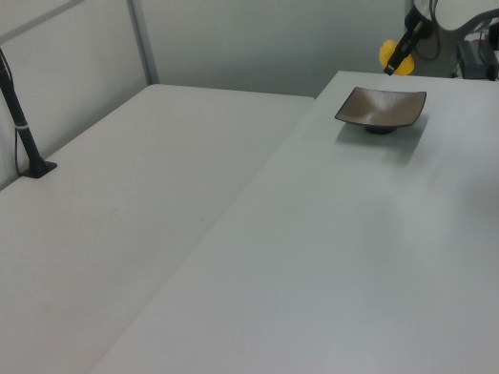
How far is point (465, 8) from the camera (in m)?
1.066
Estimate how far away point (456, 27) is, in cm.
109.2
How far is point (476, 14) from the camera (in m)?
1.062
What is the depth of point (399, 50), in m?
1.289
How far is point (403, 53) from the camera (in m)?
1.292
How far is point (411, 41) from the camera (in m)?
1.293
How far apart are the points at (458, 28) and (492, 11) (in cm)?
7.0
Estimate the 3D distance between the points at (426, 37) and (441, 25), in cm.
17.5
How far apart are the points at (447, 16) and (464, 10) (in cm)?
3.5
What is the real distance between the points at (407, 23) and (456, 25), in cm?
21.0
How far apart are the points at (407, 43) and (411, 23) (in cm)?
4.4
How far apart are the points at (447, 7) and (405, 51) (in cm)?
20.9
